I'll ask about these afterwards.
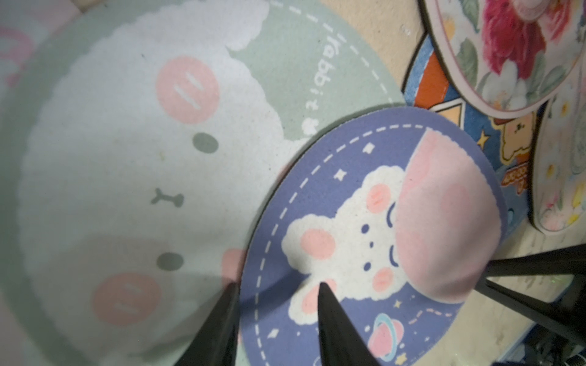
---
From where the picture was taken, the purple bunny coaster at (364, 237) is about 11.4 centimetres away.
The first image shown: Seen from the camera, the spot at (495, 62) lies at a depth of 12.3 centimetres.
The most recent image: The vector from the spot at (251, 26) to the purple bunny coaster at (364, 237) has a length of 10.8 centimetres.
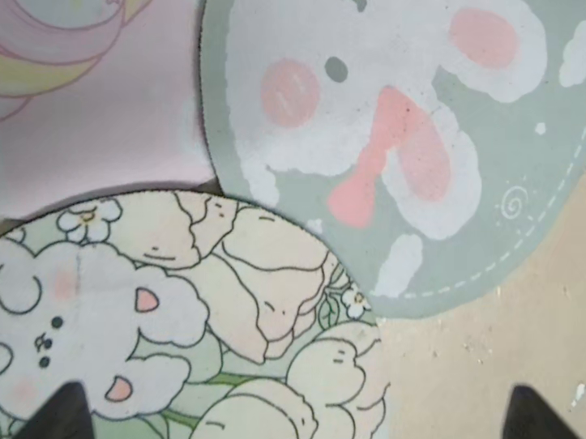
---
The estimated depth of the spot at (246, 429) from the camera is 20.3 centimetres.
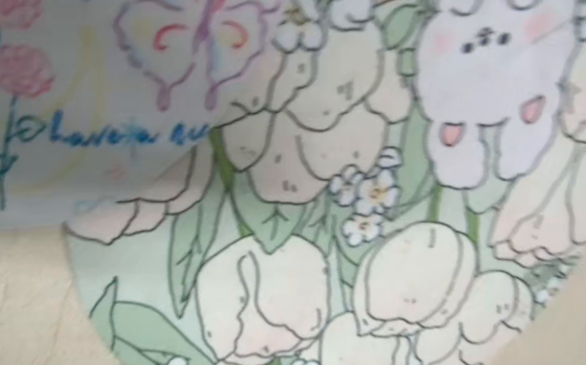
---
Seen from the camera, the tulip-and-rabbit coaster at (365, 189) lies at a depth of 15.0 centimetres.
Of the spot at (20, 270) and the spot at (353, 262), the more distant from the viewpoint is the spot at (353, 262).
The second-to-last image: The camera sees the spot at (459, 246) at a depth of 21.8 centimetres.
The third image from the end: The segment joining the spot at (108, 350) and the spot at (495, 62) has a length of 23.8 centimetres.
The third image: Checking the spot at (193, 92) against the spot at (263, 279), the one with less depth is the spot at (193, 92).
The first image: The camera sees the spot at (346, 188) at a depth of 10.4 centimetres.
